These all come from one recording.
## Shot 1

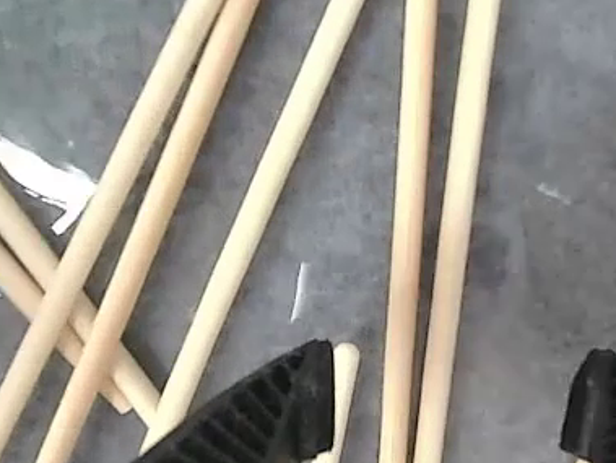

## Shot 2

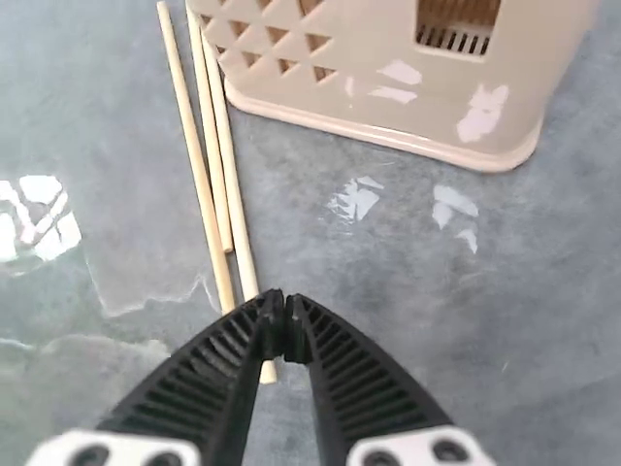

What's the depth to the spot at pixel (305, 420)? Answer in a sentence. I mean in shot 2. The spot at pixel (305, 420) appears at a camera distance of 158mm.
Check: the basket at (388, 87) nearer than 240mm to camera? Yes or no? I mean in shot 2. yes
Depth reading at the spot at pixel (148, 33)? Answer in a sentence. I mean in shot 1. The estimated depth of the spot at pixel (148, 33) from the camera is 147mm.
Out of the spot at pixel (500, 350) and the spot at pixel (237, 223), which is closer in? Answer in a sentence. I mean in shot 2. For the spot at pixel (500, 350) versus the spot at pixel (237, 223), closer to the camera is the spot at pixel (500, 350).
